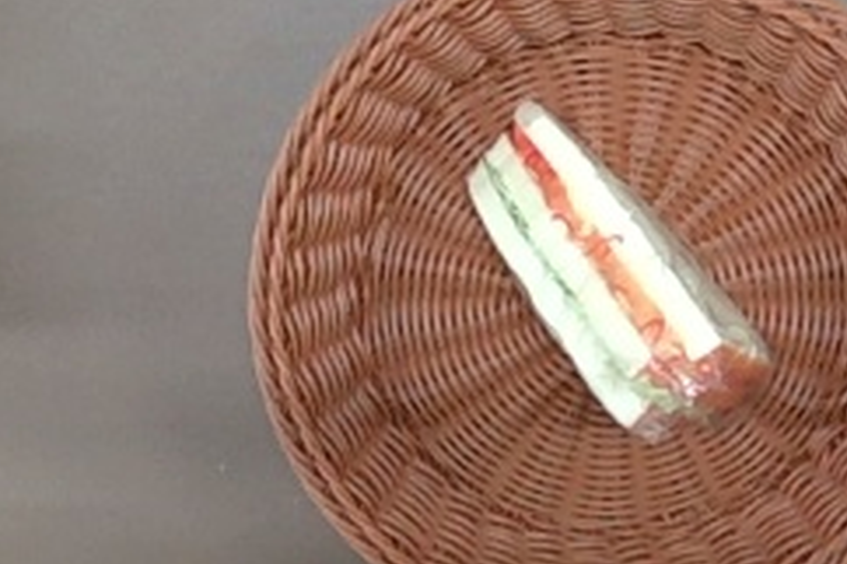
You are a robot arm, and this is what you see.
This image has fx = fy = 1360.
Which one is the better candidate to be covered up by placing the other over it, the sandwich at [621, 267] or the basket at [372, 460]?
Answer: the sandwich
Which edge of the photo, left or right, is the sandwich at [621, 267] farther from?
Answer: left
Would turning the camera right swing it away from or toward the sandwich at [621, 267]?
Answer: toward
